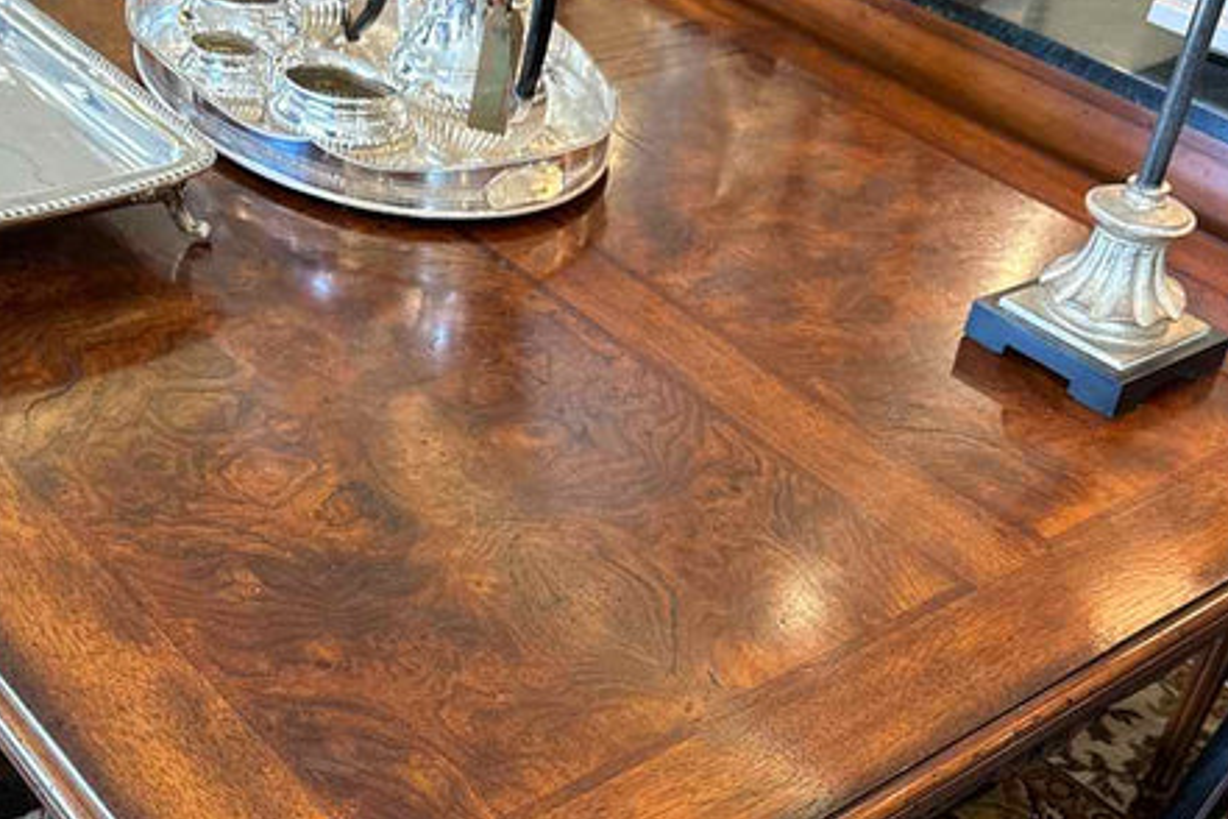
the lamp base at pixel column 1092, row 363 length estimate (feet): 0.7
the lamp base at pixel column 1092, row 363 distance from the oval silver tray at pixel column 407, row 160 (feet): 2.2
